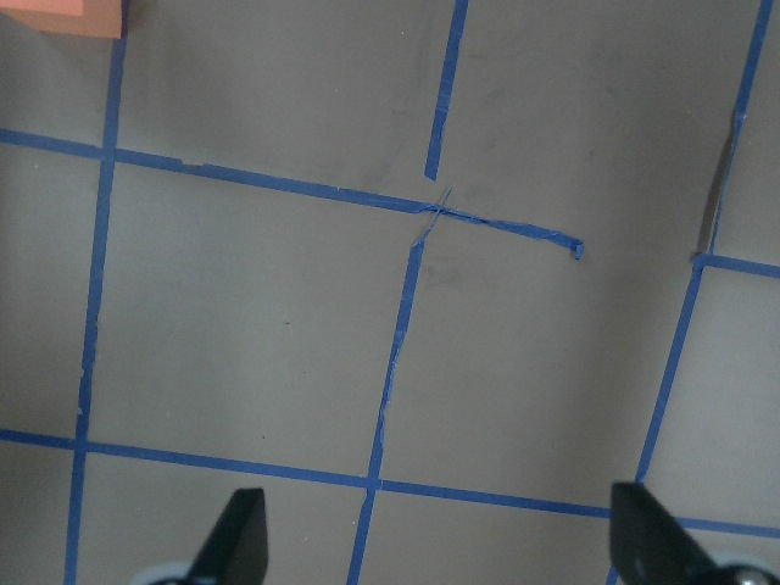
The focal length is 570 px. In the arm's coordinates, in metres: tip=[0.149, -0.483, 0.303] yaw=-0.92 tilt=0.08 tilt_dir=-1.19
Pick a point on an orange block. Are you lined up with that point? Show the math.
Orange block: pixel (106, 24)
Going straight down, the gripper lands at: (381, 318)
Error right in the picture: about -0.188 m
Error up in the picture: about 0.219 m
Picture right, in the arm's axes = (cos(yaw), sin(yaw)) = (cos(-0.92), sin(-0.92)) = (0.606, -0.796)
Picture up, in the arm's axes = (-sin(yaw), cos(yaw)) = (0.796, 0.606)
Move = error right * picture right + error up * picture up = -0.188 * (0.606, -0.796) + 0.219 * (0.796, 0.606) = (0.060, 0.282) m
Goal = tip + move = (0.149, -0.483) + (0.060, 0.282) = (0.209, -0.201) m
Distance to move = sqrt(0.060^2 + 0.282^2) = 0.288 m
Lined up (within 0.02 m)? 0.288 >= 0.02, so no
